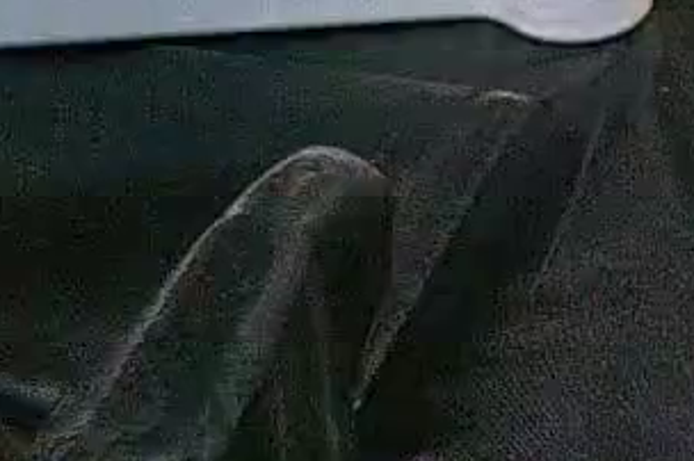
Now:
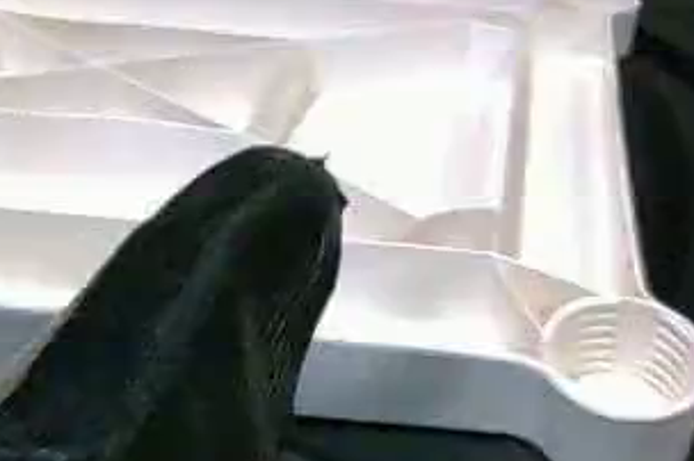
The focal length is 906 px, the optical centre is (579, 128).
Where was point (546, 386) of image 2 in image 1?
out of view
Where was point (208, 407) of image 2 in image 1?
on the gripper
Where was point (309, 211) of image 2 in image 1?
on the gripper
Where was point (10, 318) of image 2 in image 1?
out of view
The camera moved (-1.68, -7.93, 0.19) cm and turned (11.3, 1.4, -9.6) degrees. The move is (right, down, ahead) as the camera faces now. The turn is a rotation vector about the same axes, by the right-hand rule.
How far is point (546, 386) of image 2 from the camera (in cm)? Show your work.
Match in image 1: out of view, so can't triangulate
Depth by eye ≈ 26.8 cm
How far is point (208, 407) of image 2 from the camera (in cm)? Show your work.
Match in image 1: it moves with the camera, so can't triangulate
Depth by eye ≈ 6.9 cm
